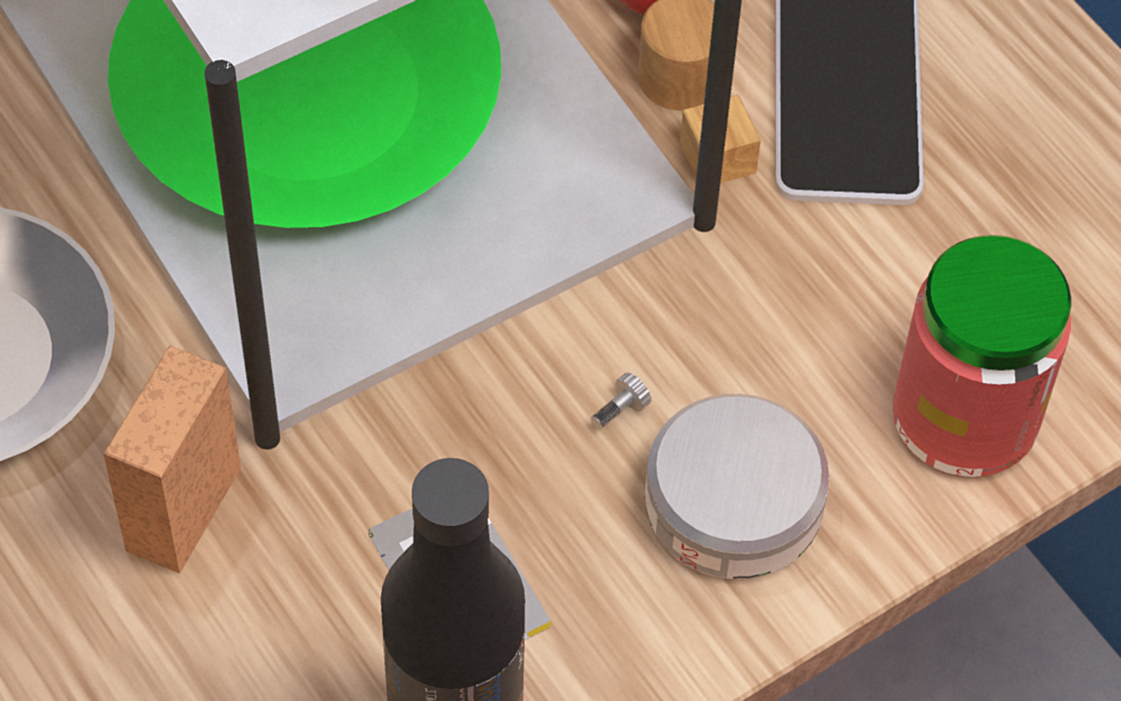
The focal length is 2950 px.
**I'm wondering whether the can at (x=736, y=485) is less wide than 0.13m. Return JSON.**
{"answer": true}

**I'm wondering whether the jar at (x=982, y=355) is less wide than 0.16m. Return JSON.**
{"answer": true}

**What's the distance from my viewpoint to the jar at (x=982, y=355), in m? Return JSON.**
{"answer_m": 1.32}

